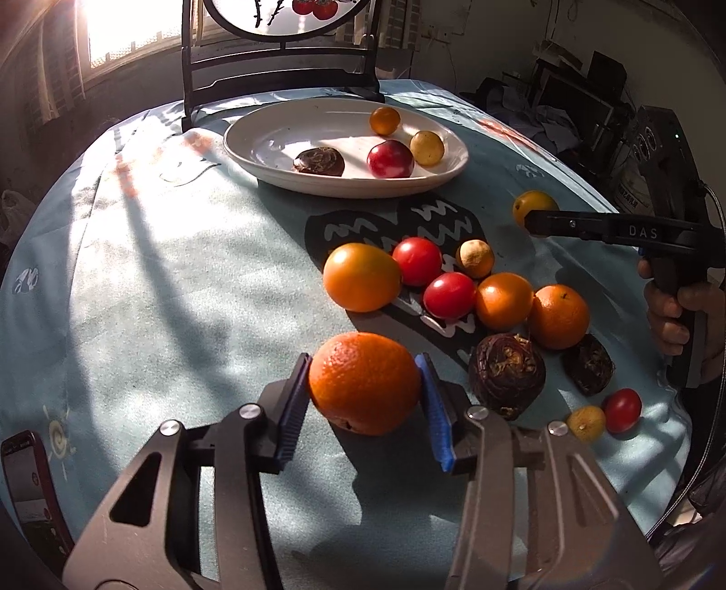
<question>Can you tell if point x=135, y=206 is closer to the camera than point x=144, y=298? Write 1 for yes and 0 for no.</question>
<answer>0</answer>
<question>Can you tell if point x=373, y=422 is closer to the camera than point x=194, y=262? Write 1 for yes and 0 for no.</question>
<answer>1</answer>
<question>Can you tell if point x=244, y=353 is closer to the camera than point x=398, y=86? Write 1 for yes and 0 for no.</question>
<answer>1</answer>
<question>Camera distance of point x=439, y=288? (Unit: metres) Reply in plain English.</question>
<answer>It's about 0.152 m away.</answer>
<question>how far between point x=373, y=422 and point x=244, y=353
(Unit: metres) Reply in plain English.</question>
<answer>0.078 m or so.</answer>
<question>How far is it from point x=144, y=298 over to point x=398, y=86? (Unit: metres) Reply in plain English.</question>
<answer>approx 0.731 m</answer>
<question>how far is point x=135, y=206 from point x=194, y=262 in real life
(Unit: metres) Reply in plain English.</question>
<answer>Roughly 0.119 m in a straight line.</answer>
